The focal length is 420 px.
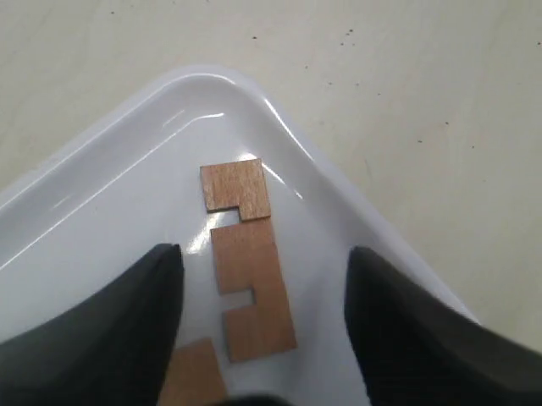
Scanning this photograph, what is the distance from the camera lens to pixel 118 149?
166 millimetres

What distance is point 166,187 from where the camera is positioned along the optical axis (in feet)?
0.552

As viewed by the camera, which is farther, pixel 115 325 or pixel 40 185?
pixel 40 185

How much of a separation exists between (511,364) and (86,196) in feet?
0.489

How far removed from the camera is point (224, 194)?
16.6 centimetres

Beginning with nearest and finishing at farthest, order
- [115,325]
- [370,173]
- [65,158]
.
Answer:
[115,325] → [65,158] → [370,173]

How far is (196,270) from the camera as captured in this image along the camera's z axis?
0.163 m

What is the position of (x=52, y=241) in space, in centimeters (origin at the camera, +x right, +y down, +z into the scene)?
(-8.2, 2.2, 16.0)

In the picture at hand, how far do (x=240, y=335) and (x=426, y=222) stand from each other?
8.9 cm

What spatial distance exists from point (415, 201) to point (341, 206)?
0.033 m

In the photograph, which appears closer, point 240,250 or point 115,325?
point 115,325

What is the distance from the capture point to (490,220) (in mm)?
180

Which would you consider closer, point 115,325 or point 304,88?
point 115,325

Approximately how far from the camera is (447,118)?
18.7 cm

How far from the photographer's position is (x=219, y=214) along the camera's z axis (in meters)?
0.168

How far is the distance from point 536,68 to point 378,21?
78 mm

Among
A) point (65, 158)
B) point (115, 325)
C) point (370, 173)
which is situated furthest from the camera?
point (370, 173)

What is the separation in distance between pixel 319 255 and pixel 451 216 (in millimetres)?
60

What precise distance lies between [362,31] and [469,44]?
0.168 ft

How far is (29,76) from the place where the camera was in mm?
174

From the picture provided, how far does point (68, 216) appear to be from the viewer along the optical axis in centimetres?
16.2

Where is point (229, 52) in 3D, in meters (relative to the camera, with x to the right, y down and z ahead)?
(-0.018, -0.058, 0.183)

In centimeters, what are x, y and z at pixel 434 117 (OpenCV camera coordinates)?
(7.4, -3.0, 18.7)
